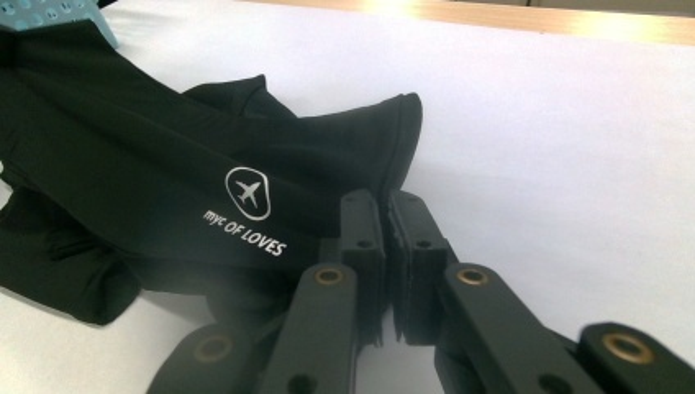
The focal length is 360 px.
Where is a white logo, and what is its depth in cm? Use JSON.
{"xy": [246, 181], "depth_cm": 16.2}
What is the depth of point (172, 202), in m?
0.16
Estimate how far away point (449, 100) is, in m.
0.26
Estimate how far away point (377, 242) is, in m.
0.08
